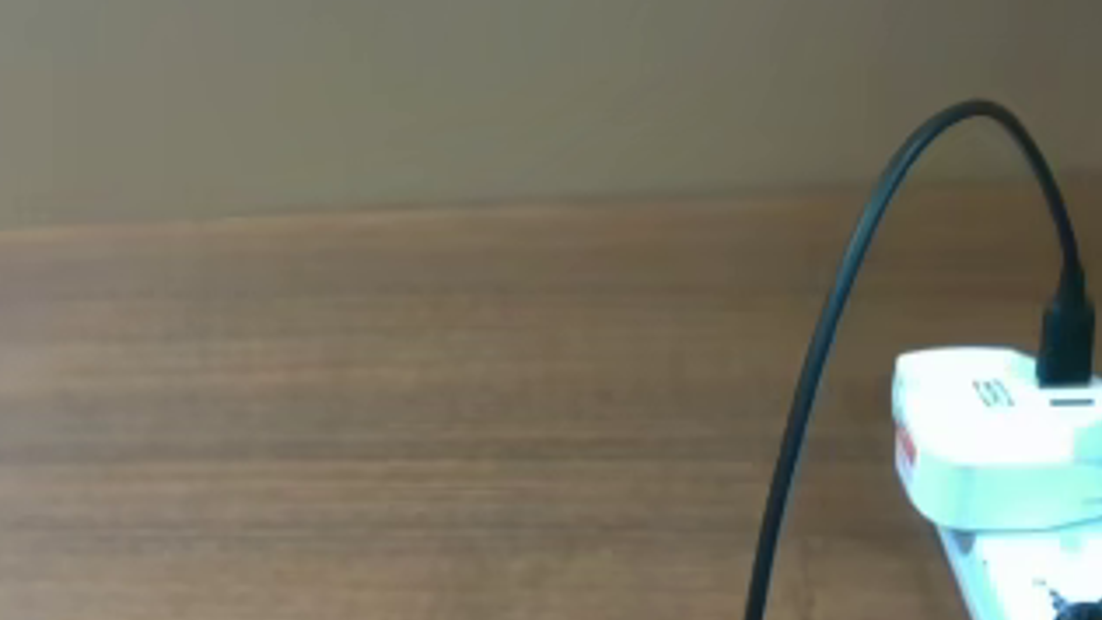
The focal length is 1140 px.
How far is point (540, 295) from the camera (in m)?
0.523
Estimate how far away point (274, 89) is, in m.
0.615
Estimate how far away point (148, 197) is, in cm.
64.9
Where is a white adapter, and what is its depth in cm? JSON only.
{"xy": [1026, 457], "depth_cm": 31.6}
